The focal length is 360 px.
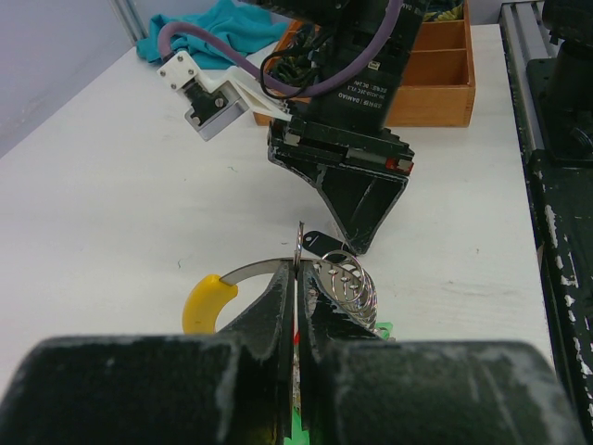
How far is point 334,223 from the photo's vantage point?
345 millimetres

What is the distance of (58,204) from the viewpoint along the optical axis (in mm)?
439

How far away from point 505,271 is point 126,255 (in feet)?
1.138

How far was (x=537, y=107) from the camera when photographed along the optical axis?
0.394m

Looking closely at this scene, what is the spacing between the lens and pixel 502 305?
26.6 cm

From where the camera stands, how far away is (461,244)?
30.6 cm

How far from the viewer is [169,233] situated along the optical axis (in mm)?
374

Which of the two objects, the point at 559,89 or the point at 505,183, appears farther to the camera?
the point at 559,89

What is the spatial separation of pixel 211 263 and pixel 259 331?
26.9cm

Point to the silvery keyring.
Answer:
(252, 271)

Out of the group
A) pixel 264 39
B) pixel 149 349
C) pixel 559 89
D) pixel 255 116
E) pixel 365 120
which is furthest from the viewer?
pixel 264 39

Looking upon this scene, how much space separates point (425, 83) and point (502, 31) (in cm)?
21.6

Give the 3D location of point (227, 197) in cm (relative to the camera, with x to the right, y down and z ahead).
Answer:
(-8.1, -2.7, 39.5)

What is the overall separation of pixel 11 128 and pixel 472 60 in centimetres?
67.4

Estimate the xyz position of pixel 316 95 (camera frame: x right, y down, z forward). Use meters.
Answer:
(0.009, -0.078, 0.225)

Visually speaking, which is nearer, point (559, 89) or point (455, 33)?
point (559, 89)

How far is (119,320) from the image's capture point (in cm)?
31.3

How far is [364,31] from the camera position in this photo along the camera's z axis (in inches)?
8.11
